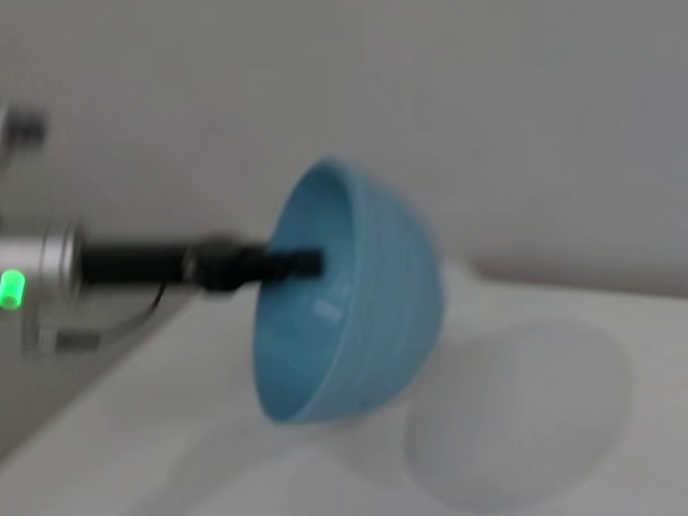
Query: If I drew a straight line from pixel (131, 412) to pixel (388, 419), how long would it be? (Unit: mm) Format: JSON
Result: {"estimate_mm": 334}
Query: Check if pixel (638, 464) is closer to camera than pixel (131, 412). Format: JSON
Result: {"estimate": true}
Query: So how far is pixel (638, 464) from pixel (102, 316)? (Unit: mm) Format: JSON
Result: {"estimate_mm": 812}
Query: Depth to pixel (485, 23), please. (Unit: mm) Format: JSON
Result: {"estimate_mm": 409}
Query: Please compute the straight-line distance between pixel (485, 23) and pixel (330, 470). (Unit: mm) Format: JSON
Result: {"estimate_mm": 333}
